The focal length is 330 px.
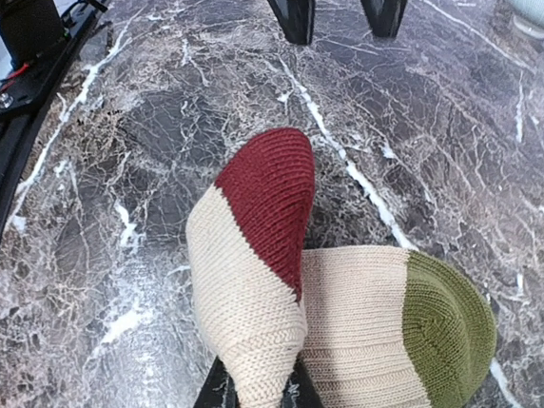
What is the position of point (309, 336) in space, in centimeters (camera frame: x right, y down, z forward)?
(1.3, 4.4, 10.3)

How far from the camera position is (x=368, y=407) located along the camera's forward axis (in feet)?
0.29

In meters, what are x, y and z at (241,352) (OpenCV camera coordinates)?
(-0.007, 0.037, 0.075)

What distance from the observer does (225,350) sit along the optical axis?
7.7 cm

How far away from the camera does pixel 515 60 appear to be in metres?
0.23

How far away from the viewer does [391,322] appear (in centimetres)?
10.5

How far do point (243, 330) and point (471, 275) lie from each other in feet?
0.34

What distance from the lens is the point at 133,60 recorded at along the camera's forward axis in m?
0.23

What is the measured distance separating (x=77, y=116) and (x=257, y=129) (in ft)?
0.42

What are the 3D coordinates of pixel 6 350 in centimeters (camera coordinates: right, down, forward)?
(-12.0, 6.8, 10.3)

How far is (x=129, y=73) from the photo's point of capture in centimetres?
21.8

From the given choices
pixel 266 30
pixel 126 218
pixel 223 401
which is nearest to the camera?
pixel 223 401

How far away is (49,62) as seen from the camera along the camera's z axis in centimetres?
22.8

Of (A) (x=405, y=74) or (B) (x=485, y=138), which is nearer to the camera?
(B) (x=485, y=138)

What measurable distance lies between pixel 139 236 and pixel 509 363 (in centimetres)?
17.0

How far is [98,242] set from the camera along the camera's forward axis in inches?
5.38

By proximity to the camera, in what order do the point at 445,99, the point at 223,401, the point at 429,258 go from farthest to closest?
the point at 445,99 > the point at 429,258 > the point at 223,401

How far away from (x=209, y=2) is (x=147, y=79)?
153 millimetres

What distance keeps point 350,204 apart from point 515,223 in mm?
91

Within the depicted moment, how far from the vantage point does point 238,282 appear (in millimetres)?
85

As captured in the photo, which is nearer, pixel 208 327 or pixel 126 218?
pixel 208 327

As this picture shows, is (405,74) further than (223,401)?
Yes

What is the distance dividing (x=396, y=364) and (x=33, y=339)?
0.482 feet
